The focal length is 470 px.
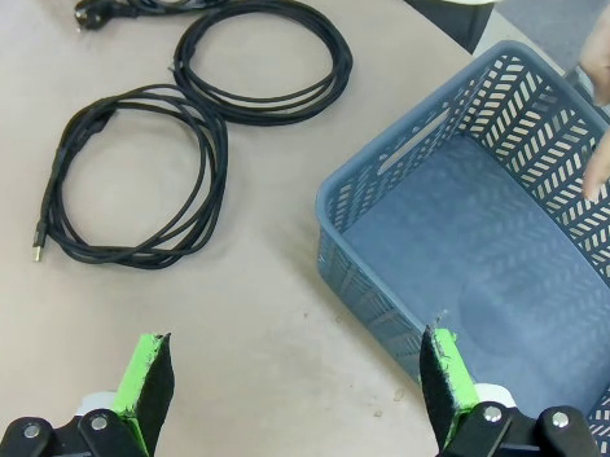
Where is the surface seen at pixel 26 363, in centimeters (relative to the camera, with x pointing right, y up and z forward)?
(-23.3, -11.5, 33.4)

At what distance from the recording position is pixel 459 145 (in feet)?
1.40

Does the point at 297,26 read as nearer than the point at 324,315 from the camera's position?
No

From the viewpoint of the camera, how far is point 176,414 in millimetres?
335

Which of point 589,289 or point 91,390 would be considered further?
point 589,289

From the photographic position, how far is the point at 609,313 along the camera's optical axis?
0.38 metres

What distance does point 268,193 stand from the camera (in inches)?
15.71

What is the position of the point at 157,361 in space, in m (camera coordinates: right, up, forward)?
(-0.041, -0.038, 0.124)

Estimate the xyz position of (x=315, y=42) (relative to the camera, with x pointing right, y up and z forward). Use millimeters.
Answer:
(11, 191, 455)

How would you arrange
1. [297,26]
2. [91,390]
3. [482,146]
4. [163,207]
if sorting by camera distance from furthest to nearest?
[297,26], [482,146], [163,207], [91,390]

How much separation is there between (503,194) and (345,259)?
0.701 feet

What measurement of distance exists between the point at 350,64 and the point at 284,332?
25.7cm

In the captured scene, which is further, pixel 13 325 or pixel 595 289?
pixel 595 289

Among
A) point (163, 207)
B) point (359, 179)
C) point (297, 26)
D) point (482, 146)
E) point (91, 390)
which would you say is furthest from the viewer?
point (297, 26)

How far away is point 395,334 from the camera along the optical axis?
30.7 cm

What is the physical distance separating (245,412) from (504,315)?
0.23 meters

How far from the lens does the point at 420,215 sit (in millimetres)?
400

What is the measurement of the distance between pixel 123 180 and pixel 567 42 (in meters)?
2.00

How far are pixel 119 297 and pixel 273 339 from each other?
0.428 ft

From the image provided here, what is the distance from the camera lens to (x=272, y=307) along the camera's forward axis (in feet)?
1.21

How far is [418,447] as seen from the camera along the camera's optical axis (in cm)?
34.2

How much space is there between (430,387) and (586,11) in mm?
2398

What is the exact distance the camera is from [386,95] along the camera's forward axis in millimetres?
441
